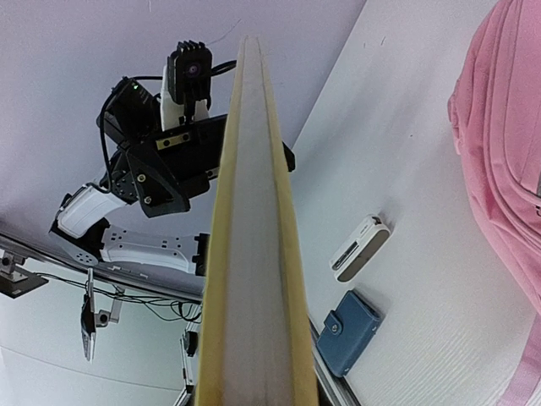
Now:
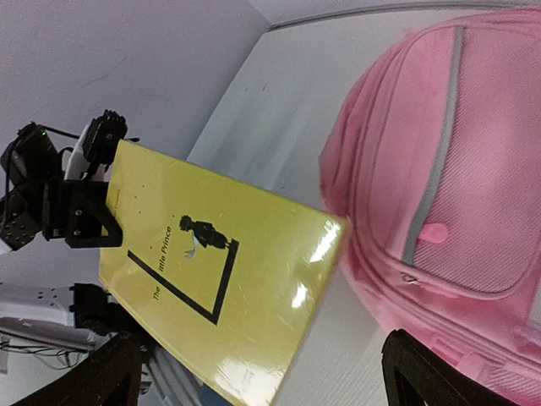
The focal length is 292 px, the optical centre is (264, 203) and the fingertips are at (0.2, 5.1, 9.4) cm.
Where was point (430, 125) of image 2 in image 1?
out of view
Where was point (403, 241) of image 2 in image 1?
[537, 174]
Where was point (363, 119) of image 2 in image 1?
[491, 60]
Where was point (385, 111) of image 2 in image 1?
[511, 49]
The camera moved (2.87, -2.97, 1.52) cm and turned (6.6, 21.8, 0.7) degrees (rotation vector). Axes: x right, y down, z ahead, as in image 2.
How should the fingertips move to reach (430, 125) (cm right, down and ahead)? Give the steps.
Match in image 1: out of view, so can't triangulate
Depth by eye ≈ 19.7 cm
Right of the camera ≈ 13.0 cm
Down from the camera ≈ -6.1 cm
Offset = (right, down, depth) - fingertips = (13.0, -6.1, 19.7) - (0.2, 5.1, 9.4) = (12.8, -11.2, 10.3) cm
Would closing now pinch that exact spot? no
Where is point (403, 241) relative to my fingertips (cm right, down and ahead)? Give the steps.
Match in image 1: (537, 174)
Lens distortion: too large to triangulate
Depth by eye ≈ 19.6 cm
Right of the camera ≈ 10.2 cm
Down from the camera ≈ 2.8 cm
Offset = (right, down, depth) - fingertips = (10.2, 2.8, 19.6) - (0.2, 5.1, 9.4) = (10.0, -2.3, 10.2) cm
Would closing now pinch that exact spot? no
